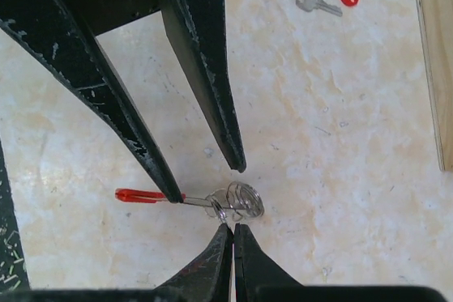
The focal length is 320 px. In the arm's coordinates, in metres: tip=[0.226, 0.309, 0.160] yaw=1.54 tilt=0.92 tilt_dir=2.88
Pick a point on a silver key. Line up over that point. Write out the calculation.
Silver key: pixel (309, 5)
Where the gripper would land: (190, 210)
Gap right in the picture: about 0.116 m
Gap up in the picture: about 0.206 m
Picture right, in the arm's axes = (cos(yaw), sin(yaw)) = (cos(1.54), sin(1.54)) = (0.031, 1.000)
Picture up, in the arm's axes = (-sin(yaw), cos(yaw)) = (-1.000, 0.031)
Move = gap right * picture right + gap up * picture up = 0.116 * (0.031, 1.000) + 0.206 * (-1.000, 0.031) = (-0.202, 0.122) m
Target = tip + move = (0.226, 0.309) + (-0.202, 0.122) = (0.024, 0.431) m
Length of the move = sqrt((-0.202)^2 + 0.122^2) = 0.236 m
Lined up before the move (within 0.02 m)? 0.236 >= 0.02, so no
